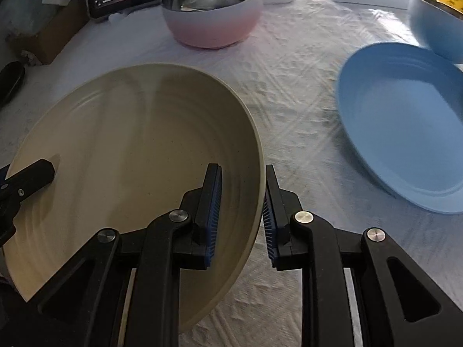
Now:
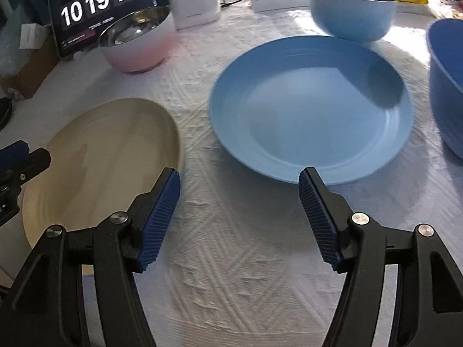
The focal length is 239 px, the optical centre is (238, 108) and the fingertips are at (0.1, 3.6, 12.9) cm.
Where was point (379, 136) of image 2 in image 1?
out of view
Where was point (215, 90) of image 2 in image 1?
[331, 90]
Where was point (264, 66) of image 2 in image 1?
[373, 70]
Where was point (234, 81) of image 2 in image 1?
[349, 83]
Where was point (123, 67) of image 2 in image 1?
[191, 41]
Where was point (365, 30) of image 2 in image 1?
[459, 52]
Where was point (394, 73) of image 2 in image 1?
out of view
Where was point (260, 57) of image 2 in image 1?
[369, 59]
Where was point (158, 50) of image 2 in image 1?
[242, 27]
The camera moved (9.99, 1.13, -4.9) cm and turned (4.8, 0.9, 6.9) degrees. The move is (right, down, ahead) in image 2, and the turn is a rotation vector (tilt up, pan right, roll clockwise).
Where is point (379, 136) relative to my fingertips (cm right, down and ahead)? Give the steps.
In image 1: out of view, so can't triangulate
Depth ≈ 18.4 cm
Right of the camera ≈ 12.4 cm
Down from the camera ≈ 2.5 cm
Offset = (right, down, depth) - fingertips = (12.4, 2.5, 18.4) - (0.1, 3.6, 12.9) = (12.3, -1.1, 5.5) cm
Would closing now pinch that exact spot? no
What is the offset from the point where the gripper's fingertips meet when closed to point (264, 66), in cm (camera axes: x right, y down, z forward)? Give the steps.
In image 1: (373, 70)
Lens distortion: too large to triangulate
Depth ≈ 27.1 cm
Right of the camera = (x - centre x) * depth / focal length = (264 - 238) * 27.1 / 239 = 2.9 cm
Down from the camera = (y - centre y) * depth / focal length = (66 - 108) * 27.1 / 239 = -4.8 cm
Offset = (right, down, depth) - fingertips = (2.9, -4.8, 27.1) - (0.1, 3.6, 12.9) = (2.8, -8.4, 14.2) cm
Would closing now pinch that exact spot? no
